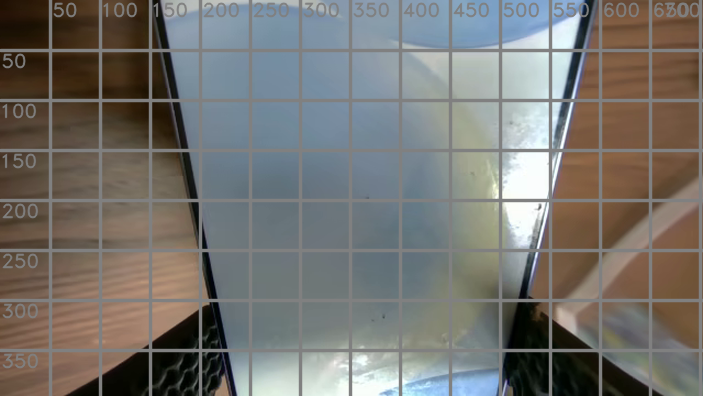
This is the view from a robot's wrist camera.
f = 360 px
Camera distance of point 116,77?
approx. 8.2 cm
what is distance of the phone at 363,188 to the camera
approx. 7.4 cm
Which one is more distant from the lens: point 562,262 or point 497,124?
point 562,262
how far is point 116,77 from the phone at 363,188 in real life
approx. 6.2 cm
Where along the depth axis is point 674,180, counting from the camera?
approx. 29.8 cm
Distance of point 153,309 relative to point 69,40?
approx. 10.0 cm
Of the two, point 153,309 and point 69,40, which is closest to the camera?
point 69,40
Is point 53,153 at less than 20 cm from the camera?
yes
